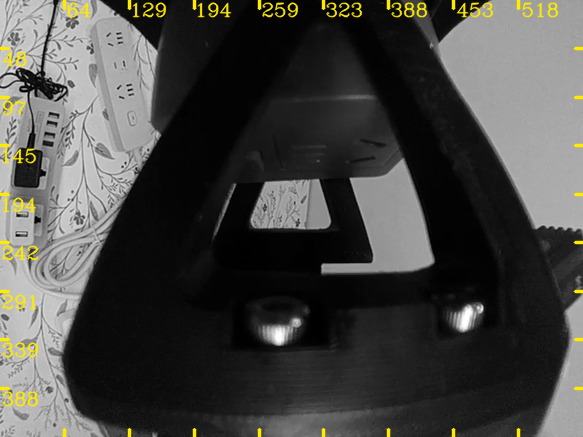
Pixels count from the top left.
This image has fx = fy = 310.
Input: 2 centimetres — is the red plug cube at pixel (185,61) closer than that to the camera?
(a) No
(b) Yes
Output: (a)
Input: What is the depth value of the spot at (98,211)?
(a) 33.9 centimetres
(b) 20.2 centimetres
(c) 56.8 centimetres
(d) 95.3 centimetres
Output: (a)
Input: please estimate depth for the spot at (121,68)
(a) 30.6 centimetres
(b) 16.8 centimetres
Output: (a)
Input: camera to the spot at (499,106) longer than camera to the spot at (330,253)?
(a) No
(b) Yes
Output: (b)
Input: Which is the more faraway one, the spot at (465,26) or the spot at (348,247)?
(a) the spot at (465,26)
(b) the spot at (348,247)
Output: (a)
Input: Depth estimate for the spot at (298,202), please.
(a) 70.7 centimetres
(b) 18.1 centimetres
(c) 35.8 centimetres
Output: (a)
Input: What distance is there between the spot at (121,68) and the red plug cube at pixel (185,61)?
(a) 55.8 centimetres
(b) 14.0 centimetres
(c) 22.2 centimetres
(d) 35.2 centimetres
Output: (d)
